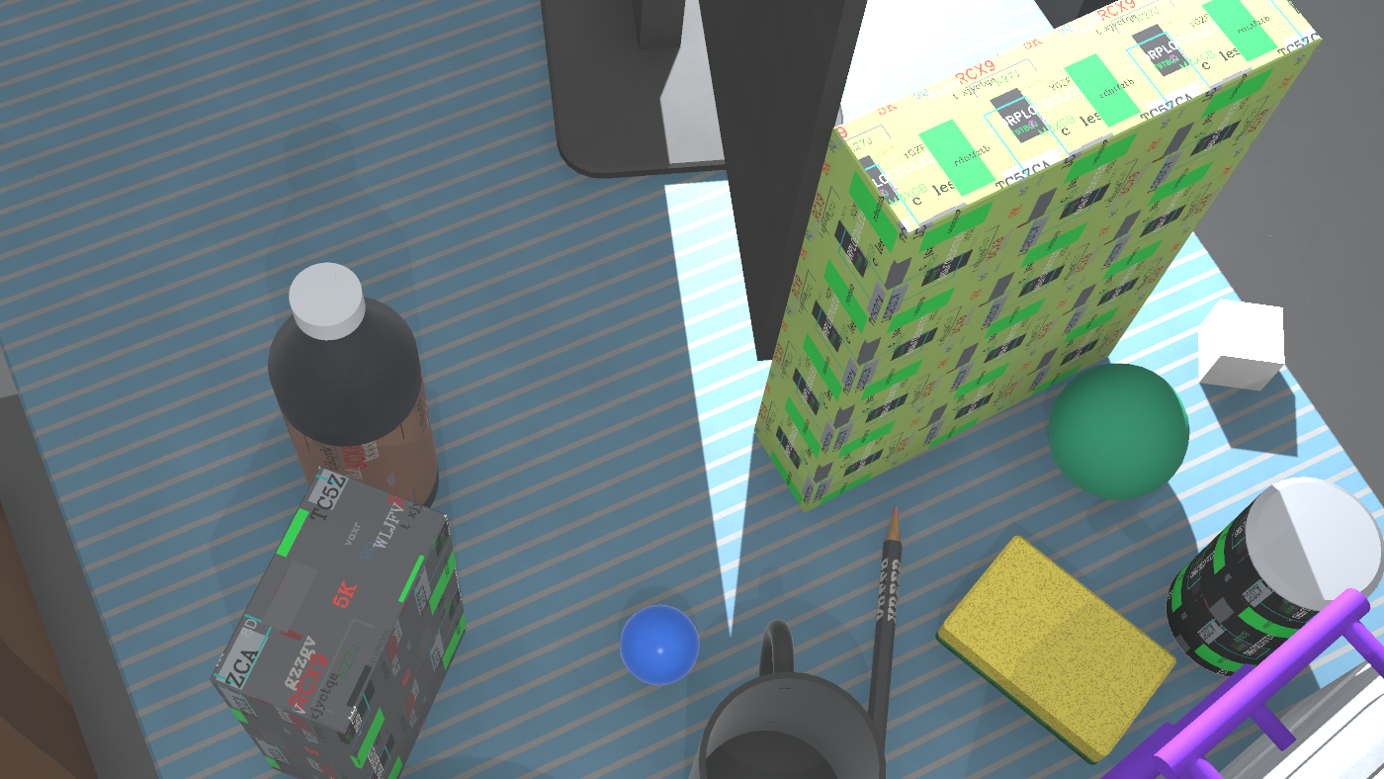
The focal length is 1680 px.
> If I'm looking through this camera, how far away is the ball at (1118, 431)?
85.2cm
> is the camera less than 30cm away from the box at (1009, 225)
No
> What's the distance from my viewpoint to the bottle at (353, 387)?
72.8cm
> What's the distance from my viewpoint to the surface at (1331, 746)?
58.1cm
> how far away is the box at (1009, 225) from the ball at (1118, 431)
21.4cm
